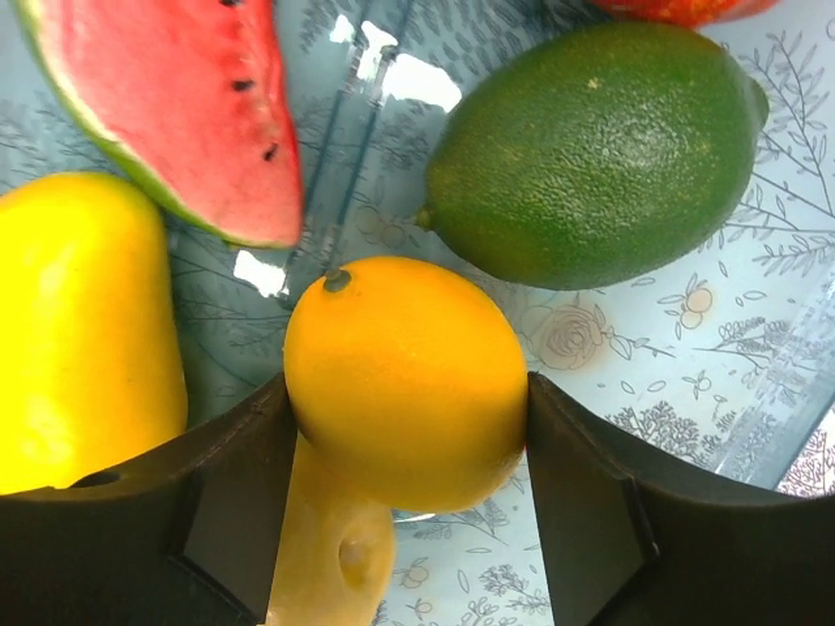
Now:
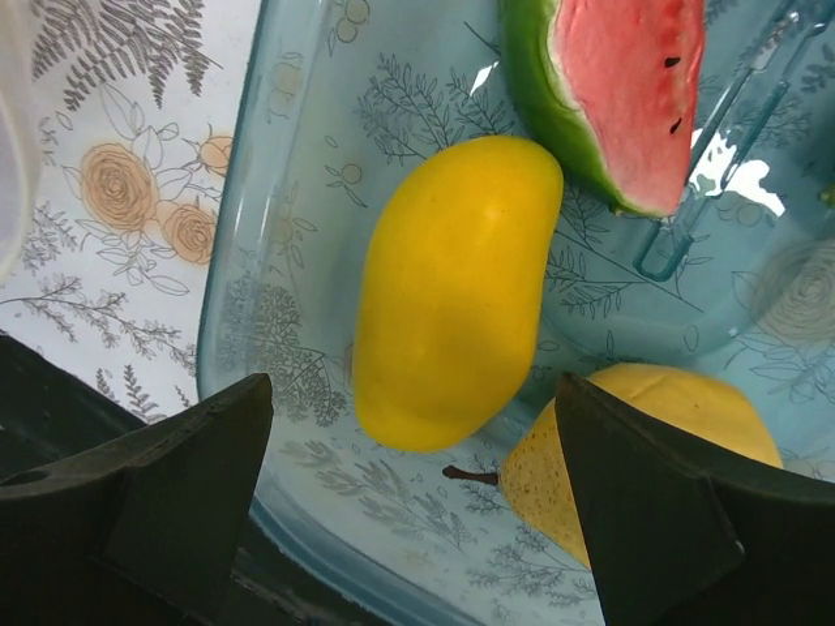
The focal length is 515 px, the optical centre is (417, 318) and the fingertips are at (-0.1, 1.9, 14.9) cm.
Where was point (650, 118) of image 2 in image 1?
[231, 145]
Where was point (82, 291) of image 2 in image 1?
out of view
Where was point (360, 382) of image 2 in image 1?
out of view
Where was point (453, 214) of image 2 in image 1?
out of view
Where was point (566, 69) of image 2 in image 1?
[85, 96]
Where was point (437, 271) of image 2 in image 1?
out of view
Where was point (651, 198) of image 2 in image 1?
[261, 230]
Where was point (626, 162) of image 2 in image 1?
[211, 195]
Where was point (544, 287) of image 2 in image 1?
[199, 331]
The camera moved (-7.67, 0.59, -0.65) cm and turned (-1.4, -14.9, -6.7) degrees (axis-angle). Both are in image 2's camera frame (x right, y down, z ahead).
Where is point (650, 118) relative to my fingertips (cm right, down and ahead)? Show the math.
Match in image 1: (231, 145)
Lens distortion: small
Corrected for the turn = (231, 145) rotated by (1.4, 14.9, 6.7) degrees = (392, 128)
Shift in x = 392 − 650 = -258 px
Pixels from centre = 392 − 417 = -25 px
Depth = (focal length × move right − pixels from centre × move ahead) ÷ shift = (515 × (-7.67) − (-25) × (-0.65)) ÷ (-258) = (-3950.05 − 16.25) ÷ (-258) = -3966.3 ÷ (-258) = 15.4 cm
Right of the camera = (x − centre x) × depth ÷ focal length = (650 − 417) × 15.4 ÷ 515 = 7.0 cm
Down from the camera = (y − centre y) × depth ÷ focal length = (118 − 318) × 15.4 ÷ 515 = -6.0 cm
Offset = (right, down, depth) − fingertips = (7.0, -6.0, 15.4) − (-0.1, 1.9, 14.9) = (7.1, -7.9, 0.5) cm
Between the fingers? no
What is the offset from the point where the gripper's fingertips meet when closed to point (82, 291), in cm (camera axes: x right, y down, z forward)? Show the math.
Match in image 1: out of view, so can't triangulate
Depth ≈ 25.6 cm
Right of the camera ≈ -16.9 cm
Down from the camera ≈ -1.4 cm
Offset = (right, down, depth) − fingertips = (-16.9, -1.4, 25.6) − (-0.1, 1.9, 14.9) = (-16.8, -3.3, 10.7) cm
Between the fingers? no
